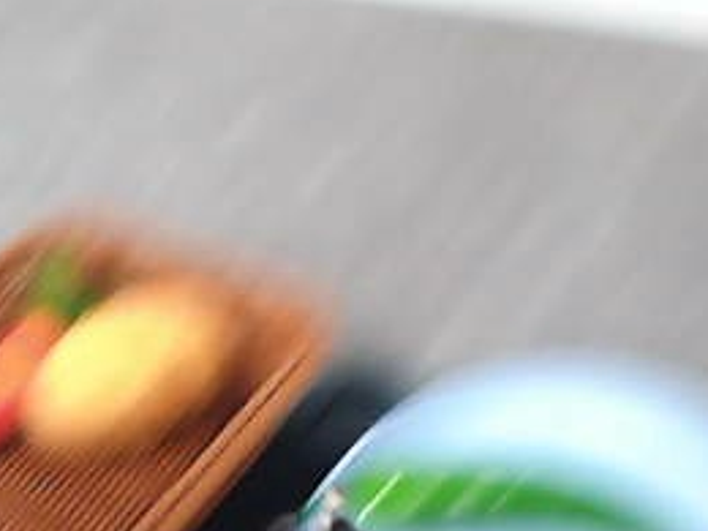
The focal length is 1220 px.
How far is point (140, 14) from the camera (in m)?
0.899
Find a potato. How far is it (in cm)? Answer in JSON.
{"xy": [145, 358], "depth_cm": 53.7}
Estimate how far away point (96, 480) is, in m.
0.559
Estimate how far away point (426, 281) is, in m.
0.649
